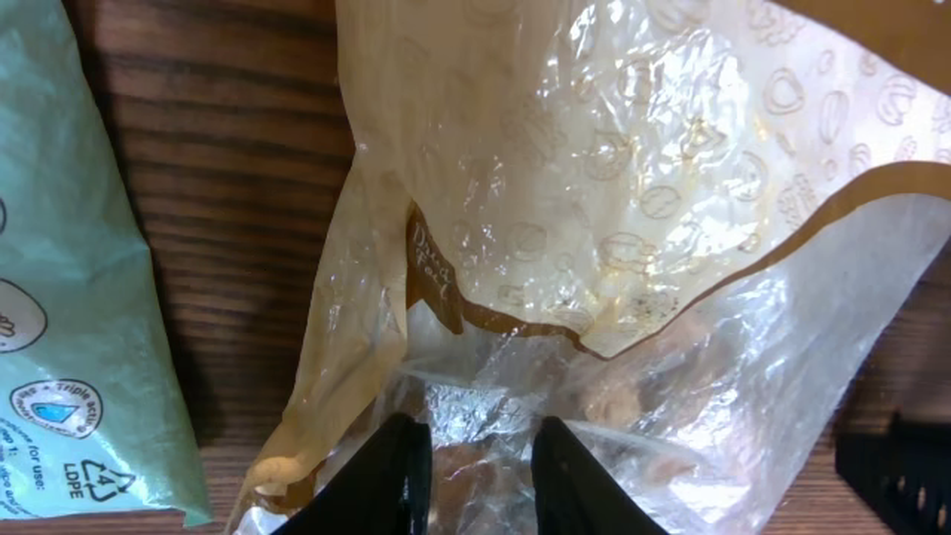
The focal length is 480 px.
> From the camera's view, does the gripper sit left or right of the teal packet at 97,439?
right
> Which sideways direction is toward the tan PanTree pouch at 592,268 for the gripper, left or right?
right
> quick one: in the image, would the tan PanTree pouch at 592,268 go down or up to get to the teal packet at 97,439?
down
